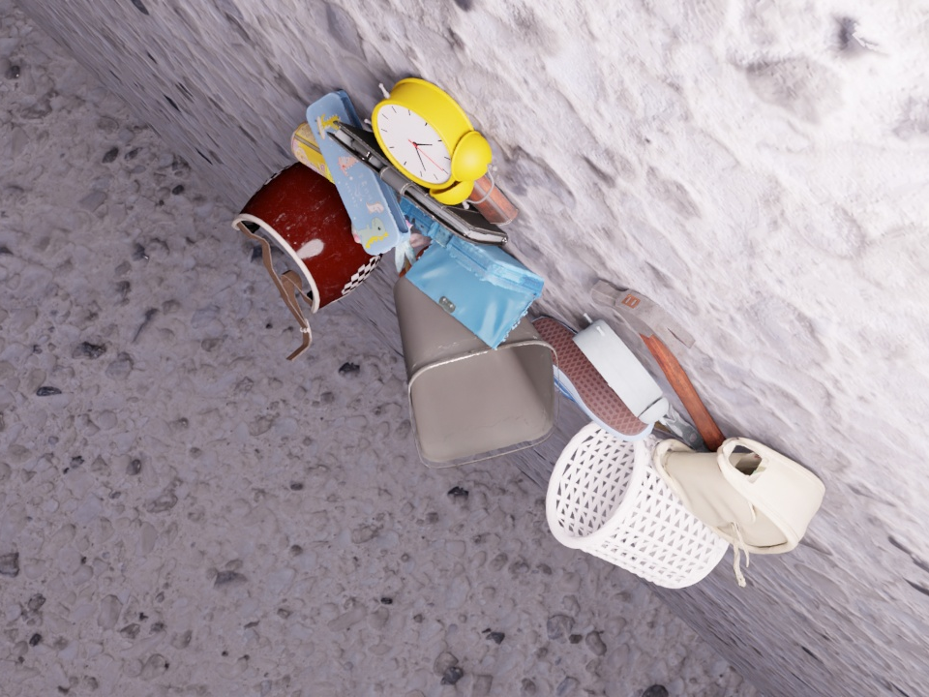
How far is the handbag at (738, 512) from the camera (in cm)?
105.1
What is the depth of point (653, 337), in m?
1.009
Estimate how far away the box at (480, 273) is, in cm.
111.8
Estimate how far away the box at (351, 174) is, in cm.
113.0
